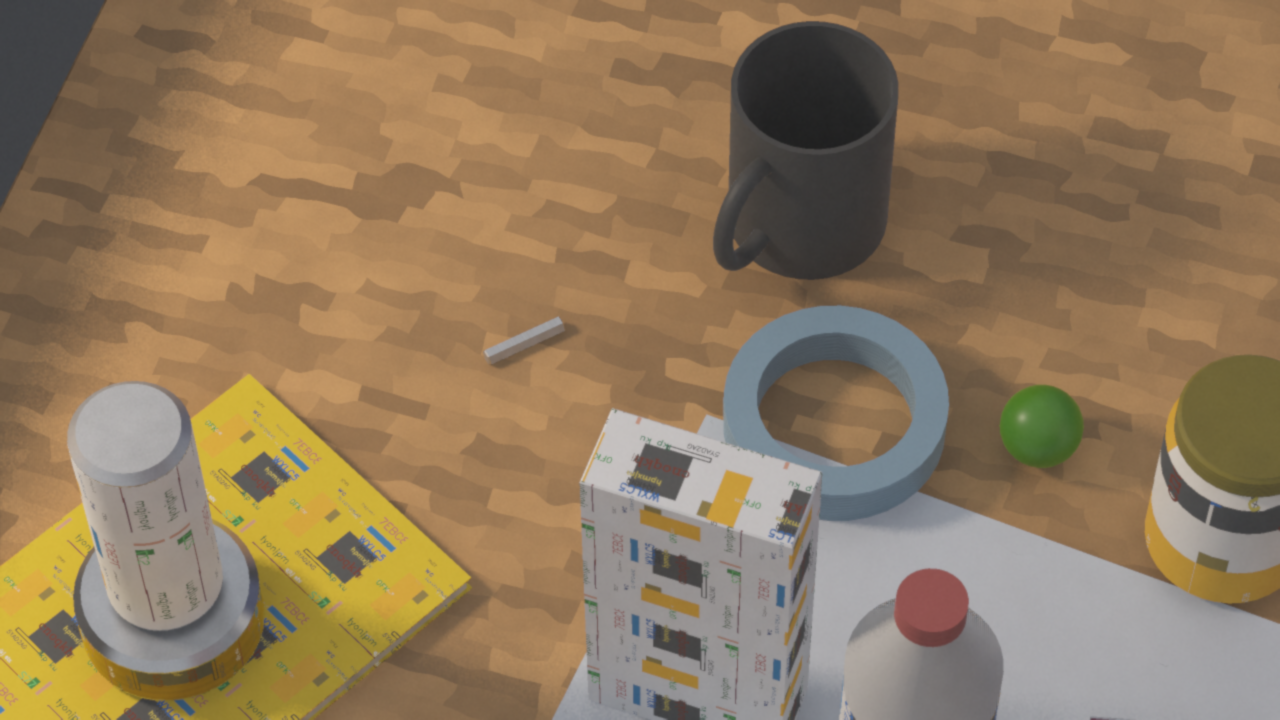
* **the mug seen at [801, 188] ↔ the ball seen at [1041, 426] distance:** 0.16 m.
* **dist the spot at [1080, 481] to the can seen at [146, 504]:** 0.46 m.
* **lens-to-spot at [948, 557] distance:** 1.67 m.
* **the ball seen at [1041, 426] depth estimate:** 1.67 m.
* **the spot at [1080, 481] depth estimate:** 1.70 m.
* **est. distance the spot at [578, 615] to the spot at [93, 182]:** 0.35 m.
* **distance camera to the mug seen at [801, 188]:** 1.70 m.
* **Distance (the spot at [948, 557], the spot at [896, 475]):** 0.05 m.
